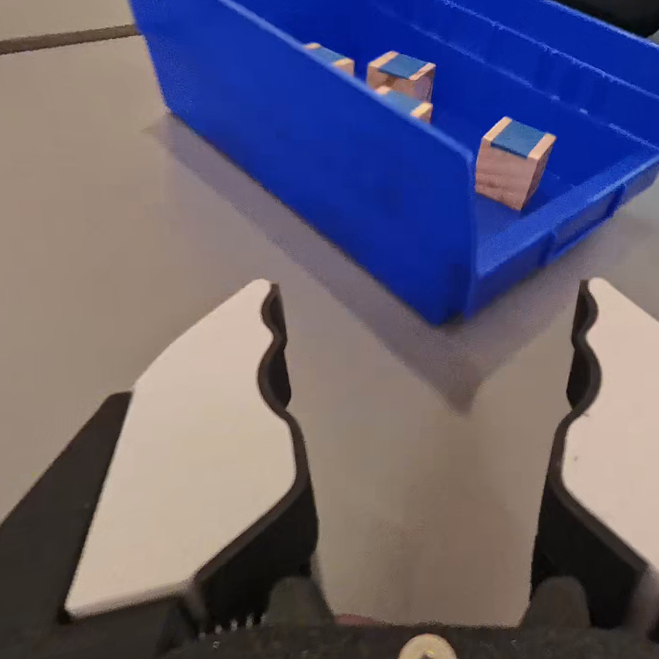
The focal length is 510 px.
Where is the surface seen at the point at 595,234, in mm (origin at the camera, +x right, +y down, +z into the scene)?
(180, -64, 310)

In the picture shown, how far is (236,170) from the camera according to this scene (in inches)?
13.32

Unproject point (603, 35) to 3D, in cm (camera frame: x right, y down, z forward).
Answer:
(17.2, -18.6, 28.5)

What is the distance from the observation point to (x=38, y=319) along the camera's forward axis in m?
0.253

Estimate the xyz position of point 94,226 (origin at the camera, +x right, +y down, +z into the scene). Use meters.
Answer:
(-0.117, -0.055, 0.297)

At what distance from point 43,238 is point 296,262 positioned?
0.124m

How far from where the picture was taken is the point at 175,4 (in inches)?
11.19

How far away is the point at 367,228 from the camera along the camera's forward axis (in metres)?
0.249

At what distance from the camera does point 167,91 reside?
363mm

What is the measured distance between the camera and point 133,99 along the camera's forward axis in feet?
1.291

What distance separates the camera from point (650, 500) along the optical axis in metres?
0.062

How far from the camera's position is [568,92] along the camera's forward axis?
1.044ft

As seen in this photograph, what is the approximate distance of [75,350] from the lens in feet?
0.793
